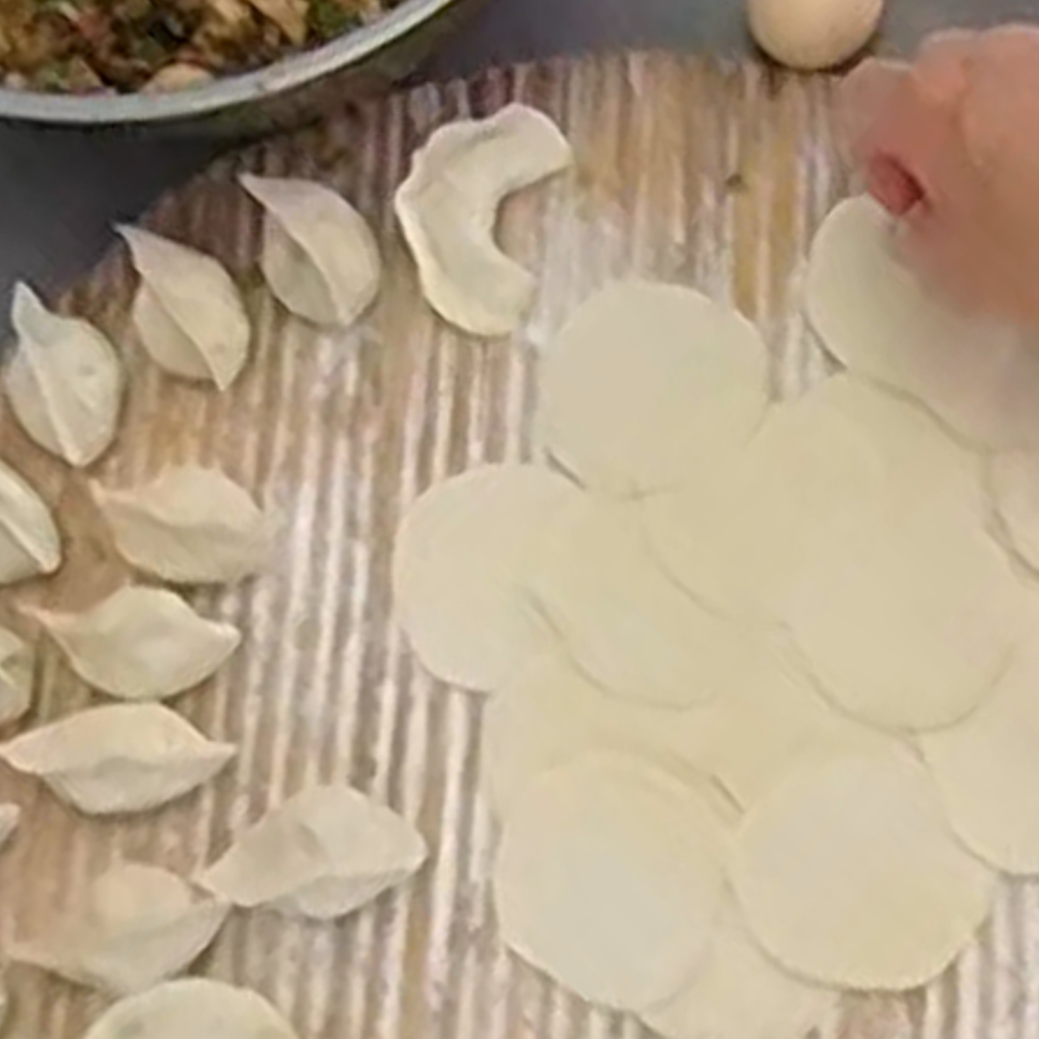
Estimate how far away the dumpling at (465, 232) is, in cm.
51.7
